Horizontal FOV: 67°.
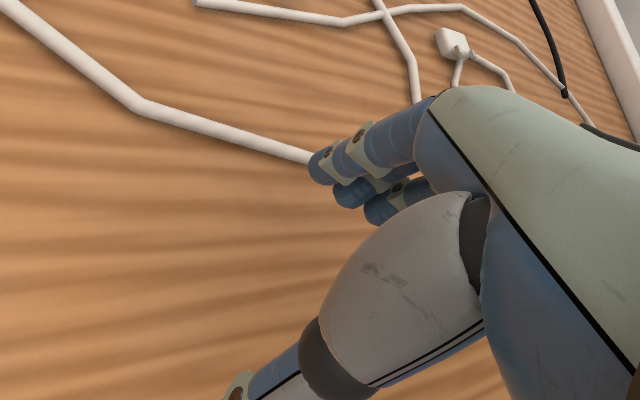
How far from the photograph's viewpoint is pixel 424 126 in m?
0.108

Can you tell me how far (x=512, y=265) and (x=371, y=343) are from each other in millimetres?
30

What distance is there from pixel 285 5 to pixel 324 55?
5.9 cm

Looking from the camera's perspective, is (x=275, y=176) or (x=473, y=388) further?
(x=473, y=388)

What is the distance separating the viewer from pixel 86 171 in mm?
288

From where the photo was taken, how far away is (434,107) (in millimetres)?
111

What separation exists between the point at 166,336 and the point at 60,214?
0.092 meters

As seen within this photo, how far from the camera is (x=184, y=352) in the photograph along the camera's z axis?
28.9 centimetres

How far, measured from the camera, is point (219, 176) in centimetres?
34.7

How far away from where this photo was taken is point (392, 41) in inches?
22.11

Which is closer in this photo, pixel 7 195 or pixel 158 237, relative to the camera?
pixel 7 195

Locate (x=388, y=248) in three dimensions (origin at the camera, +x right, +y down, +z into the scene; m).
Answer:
(0.011, 0.008, 0.081)

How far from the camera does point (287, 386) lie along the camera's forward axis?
98 mm

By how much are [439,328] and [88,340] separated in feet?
0.776

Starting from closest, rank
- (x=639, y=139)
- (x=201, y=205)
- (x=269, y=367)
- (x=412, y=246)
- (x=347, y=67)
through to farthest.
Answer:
(x=412, y=246)
(x=269, y=367)
(x=201, y=205)
(x=347, y=67)
(x=639, y=139)

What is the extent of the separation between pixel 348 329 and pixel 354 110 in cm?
40.3

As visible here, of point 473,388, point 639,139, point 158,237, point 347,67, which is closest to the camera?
point 158,237

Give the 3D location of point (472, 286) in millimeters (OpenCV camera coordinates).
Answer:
(23, 13, 74)

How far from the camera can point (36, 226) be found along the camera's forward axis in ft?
0.858

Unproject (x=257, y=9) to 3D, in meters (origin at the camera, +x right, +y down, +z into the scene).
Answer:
(-0.054, -0.165, 0.421)

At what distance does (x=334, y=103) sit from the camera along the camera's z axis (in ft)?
1.498

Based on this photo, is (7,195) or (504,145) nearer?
(504,145)

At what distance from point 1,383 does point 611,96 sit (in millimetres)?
1204
